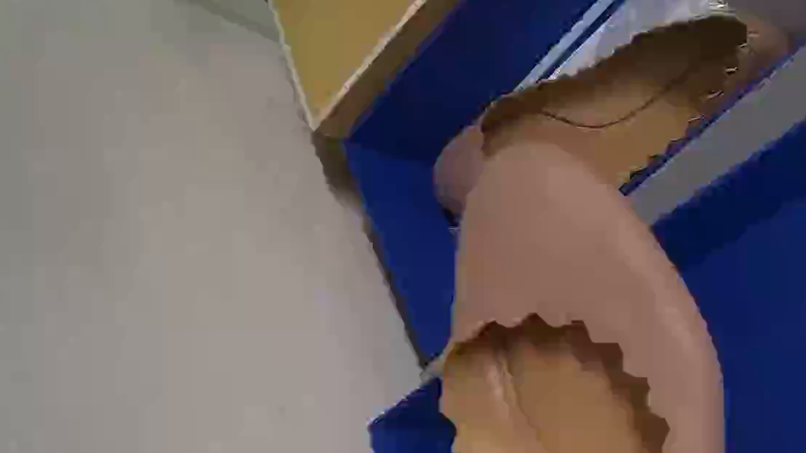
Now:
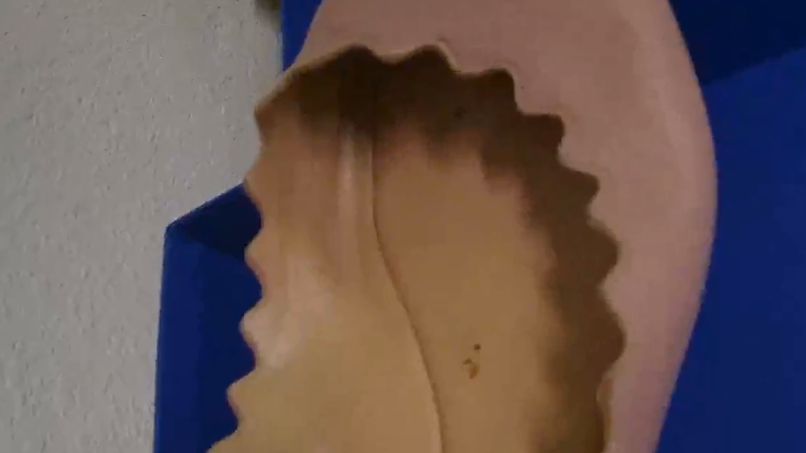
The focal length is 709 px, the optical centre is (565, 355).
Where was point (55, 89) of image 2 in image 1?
[233, 331]
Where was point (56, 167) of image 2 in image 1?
[257, 390]
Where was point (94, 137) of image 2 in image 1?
[271, 356]
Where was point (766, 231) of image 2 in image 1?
[764, 351]
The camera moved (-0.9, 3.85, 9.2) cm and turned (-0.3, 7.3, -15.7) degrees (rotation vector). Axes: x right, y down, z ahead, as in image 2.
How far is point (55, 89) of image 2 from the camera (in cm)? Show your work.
Match in image 1: (233, 331)
Lens distortion: too large to triangulate
Estimated depth ≈ 26.3 cm
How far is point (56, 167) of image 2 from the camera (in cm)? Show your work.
Match in image 1: (257, 390)
Lens distortion: too large to triangulate
Estimated depth ≈ 25.5 cm
